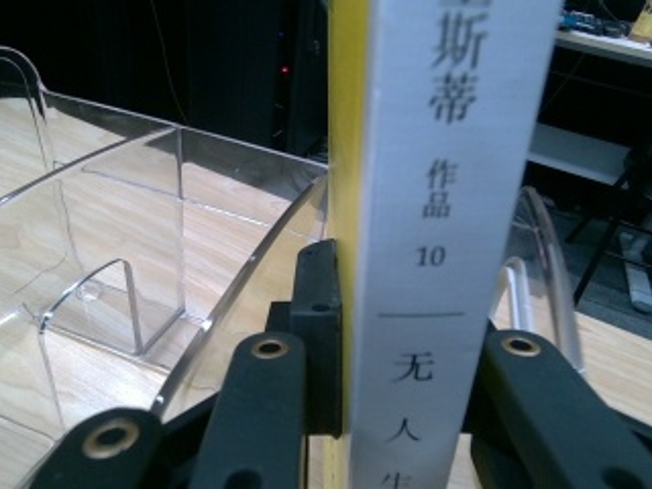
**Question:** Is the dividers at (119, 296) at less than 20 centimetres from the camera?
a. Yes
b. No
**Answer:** b. No

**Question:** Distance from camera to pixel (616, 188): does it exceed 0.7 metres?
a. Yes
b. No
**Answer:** a. Yes

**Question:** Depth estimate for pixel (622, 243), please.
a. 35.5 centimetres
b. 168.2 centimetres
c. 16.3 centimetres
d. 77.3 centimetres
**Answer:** b. 168.2 centimetres

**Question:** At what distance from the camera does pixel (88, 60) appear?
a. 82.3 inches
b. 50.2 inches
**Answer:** b. 50.2 inches

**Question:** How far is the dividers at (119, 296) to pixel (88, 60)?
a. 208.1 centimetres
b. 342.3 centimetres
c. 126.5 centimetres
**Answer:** c. 126.5 centimetres

